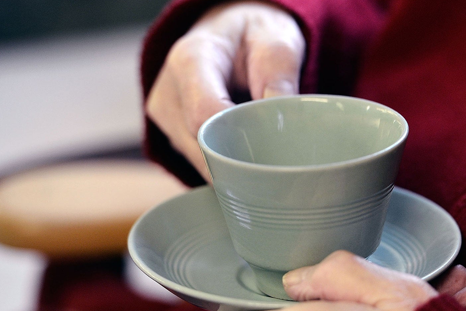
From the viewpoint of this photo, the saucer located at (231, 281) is 0.378 metres away.
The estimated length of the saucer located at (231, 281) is 0.158 metres.
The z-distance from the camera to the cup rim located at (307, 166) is 0.312 metres.
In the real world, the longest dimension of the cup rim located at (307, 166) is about 0.082 metres.
